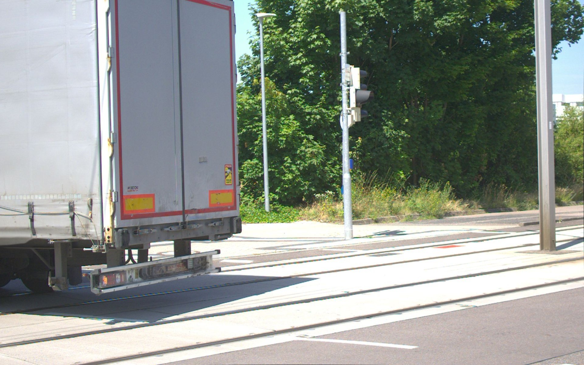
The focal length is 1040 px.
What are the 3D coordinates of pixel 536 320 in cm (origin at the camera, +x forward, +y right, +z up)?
(1028, 243, -139)

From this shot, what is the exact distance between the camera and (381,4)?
28.6 metres

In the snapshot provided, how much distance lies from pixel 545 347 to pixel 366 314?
9.43ft

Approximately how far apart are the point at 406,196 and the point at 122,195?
19240 mm

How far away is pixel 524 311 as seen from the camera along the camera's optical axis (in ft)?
36.5

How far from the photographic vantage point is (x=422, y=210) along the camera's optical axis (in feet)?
95.6

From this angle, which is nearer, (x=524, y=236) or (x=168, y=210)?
(x=168, y=210)

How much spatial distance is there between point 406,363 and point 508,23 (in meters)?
24.0

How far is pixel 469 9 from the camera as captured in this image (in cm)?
2848

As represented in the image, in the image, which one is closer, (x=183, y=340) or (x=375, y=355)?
(x=375, y=355)

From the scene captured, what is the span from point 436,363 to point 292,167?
20117 mm

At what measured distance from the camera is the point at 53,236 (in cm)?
1108

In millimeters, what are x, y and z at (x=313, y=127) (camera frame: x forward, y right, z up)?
(28848, 644, 1401)

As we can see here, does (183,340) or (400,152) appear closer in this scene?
(183,340)

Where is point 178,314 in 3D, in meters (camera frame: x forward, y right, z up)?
(11.63, -1.24, -1.51)

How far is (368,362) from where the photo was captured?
27.5ft

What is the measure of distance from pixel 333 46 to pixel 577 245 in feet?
37.0

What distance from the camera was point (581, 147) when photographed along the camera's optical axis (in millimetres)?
38856

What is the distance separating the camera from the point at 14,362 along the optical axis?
9054mm

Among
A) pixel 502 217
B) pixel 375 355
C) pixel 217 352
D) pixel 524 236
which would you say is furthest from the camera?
pixel 502 217

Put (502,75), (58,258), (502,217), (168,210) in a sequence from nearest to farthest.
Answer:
(168,210) → (58,258) → (502,217) → (502,75)

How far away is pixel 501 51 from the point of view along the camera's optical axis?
1271 inches

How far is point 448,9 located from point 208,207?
18.7 m
